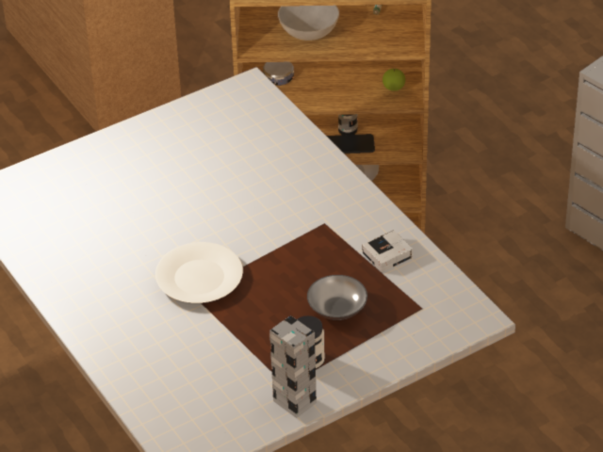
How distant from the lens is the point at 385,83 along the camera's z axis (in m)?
5.321

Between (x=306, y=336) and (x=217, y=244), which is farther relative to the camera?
(x=217, y=244)

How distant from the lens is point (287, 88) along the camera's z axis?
17.616 ft

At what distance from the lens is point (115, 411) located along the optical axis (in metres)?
4.055

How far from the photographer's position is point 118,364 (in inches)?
163.38

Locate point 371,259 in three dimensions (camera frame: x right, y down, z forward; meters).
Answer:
(0.156, 0.074, 4.353)

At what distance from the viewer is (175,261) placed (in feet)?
14.311

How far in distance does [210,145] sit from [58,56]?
161.3cm

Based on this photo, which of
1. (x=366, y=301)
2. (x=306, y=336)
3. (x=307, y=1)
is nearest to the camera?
(x=306, y=336)

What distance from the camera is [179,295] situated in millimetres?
4279

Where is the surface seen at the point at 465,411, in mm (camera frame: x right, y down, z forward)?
(440, 495, 5230)

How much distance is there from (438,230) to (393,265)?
1424mm

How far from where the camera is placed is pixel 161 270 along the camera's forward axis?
433.3 cm

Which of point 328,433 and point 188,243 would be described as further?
point 328,433

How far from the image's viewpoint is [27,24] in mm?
6301

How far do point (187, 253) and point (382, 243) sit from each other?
0.435m

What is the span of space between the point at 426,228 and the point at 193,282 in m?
1.568
